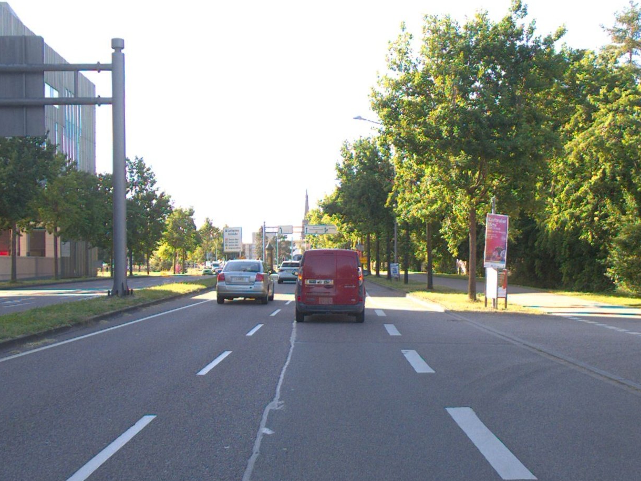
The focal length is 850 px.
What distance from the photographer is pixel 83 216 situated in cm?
7230

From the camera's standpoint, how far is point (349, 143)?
260ft

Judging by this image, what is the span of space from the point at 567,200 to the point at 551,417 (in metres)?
33.9

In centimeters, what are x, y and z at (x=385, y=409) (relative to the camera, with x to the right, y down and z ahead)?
(69, 168, 884)

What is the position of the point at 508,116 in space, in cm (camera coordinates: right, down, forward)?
(611, -383, 2748)

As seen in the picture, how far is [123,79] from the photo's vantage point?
87.4 ft

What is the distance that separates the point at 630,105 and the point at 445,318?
24297mm

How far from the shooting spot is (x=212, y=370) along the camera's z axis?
11770 mm

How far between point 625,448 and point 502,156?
1992 cm

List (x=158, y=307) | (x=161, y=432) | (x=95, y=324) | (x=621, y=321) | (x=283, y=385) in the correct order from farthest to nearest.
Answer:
1. (x=158, y=307)
2. (x=621, y=321)
3. (x=95, y=324)
4. (x=283, y=385)
5. (x=161, y=432)

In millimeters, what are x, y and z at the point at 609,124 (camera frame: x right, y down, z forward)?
(13741, -5267, 40098)

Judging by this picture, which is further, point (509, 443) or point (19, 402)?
point (19, 402)

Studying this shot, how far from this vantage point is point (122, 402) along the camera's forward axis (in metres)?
9.06

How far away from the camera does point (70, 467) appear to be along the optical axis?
6.29 metres

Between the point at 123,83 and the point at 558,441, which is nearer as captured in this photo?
the point at 558,441

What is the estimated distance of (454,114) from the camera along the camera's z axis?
26.7m

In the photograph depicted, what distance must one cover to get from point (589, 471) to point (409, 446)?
5.02ft

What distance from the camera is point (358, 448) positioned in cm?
699

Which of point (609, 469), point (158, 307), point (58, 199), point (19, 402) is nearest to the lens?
point (609, 469)

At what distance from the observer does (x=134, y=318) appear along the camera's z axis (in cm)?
2158

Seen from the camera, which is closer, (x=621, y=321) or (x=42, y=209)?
(x=621, y=321)

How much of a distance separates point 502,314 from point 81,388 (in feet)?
52.5

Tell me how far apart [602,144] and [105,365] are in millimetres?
31593
